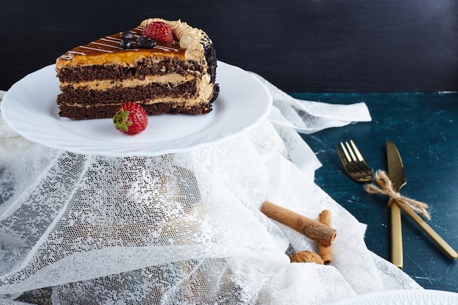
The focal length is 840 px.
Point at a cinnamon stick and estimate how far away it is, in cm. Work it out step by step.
Pixel: (300, 223)
Endpoints: (262, 205), (333, 238)
Size in pixels = sqrt((333 - 262)^2 + (238 - 205)^2) = 78 px
Real size: about 7.4 cm
Distance = focal length * real size / size in pixels = 840 * 7.4 / 78 = 79.7 cm
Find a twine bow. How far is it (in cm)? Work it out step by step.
Pixel: (393, 195)
Endpoints: (374, 181), (430, 216)
Size in pixels = sqrt((430 - 374)^2 + (216 - 181)^2) = 66 px
Real size: about 6.8 cm
Distance = focal length * real size / size in pixels = 840 * 6.8 / 66 = 86.5 cm
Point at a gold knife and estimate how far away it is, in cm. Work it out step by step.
Pixel: (395, 209)
Endpoints: (392, 142), (399, 268)
Size in pixels = sqrt((399 - 392)^2 + (268 - 142)^2) = 126 px
Real size: about 13.1 cm
Distance = focal length * real size / size in pixels = 840 * 13.1 / 126 = 87.3 cm
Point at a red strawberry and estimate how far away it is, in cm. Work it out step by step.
Pixel: (130, 118)
Endpoints: (113, 117), (147, 119)
Size in pixels = sqrt((147 - 113)^2 + (119 - 117)^2) = 34 px
Real size: about 3.1 cm
Distance = focal length * real size / size in pixels = 840 * 3.1 / 34 = 76.6 cm
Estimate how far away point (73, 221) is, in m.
0.73
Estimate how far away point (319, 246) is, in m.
0.78
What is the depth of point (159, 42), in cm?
84.5
